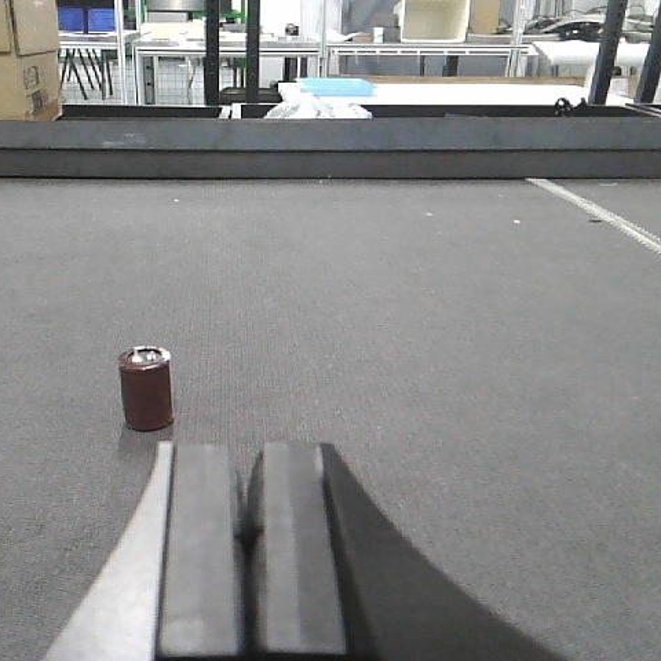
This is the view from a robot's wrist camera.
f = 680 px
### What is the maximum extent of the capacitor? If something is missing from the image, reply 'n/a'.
50mm

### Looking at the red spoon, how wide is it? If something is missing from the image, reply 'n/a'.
n/a

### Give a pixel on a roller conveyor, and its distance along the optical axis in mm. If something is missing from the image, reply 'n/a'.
n/a

